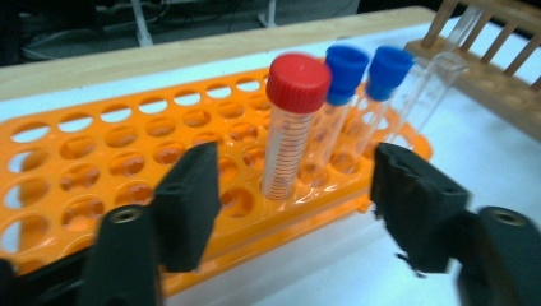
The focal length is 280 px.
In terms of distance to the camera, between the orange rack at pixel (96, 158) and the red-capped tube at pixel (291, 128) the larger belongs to the orange rack.
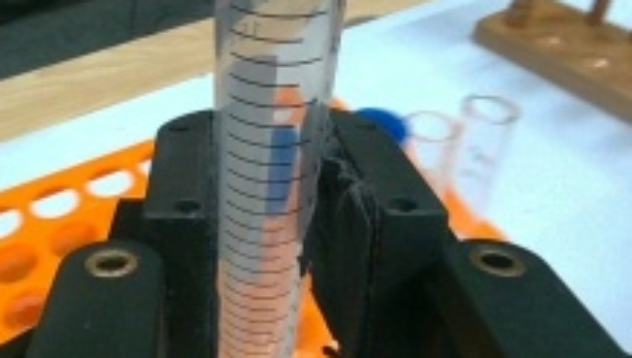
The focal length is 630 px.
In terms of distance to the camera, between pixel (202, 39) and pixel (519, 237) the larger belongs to pixel (202, 39).
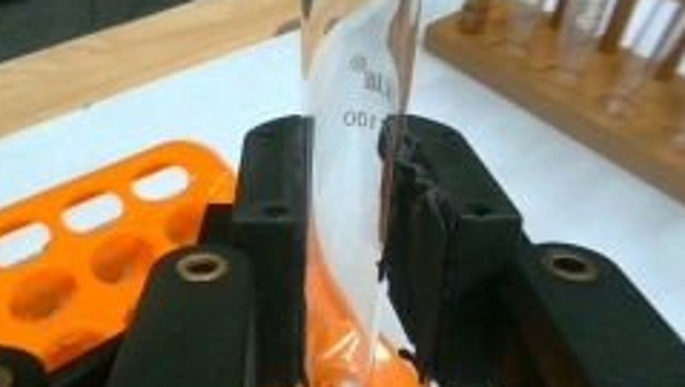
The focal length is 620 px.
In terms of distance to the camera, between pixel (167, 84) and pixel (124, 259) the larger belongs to pixel (167, 84).
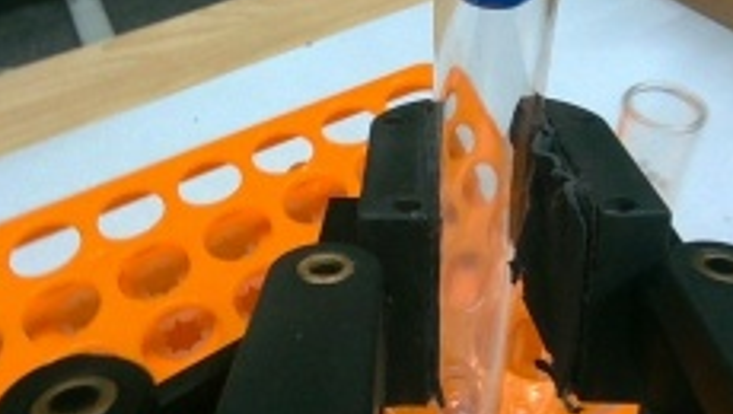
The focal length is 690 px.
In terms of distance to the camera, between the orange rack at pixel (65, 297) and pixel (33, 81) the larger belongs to pixel (33, 81).
